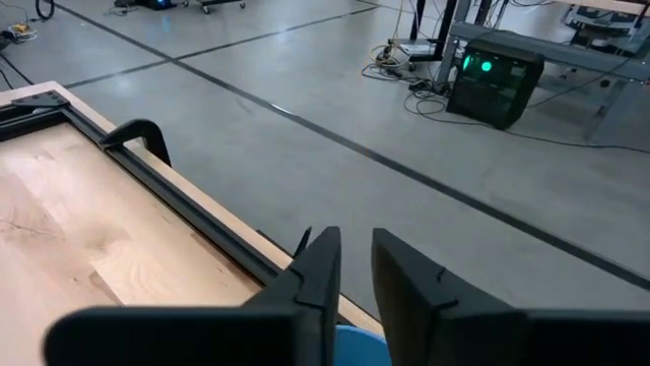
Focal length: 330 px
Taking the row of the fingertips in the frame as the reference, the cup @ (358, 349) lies below it.
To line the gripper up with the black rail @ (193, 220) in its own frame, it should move 0.159 m left and 0.112 m down.
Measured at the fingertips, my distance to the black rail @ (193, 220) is 0.305 m.
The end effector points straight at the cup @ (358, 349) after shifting 0.007 m right and 0.086 m down.
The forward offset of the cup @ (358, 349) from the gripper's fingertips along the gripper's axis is 0.035 m.
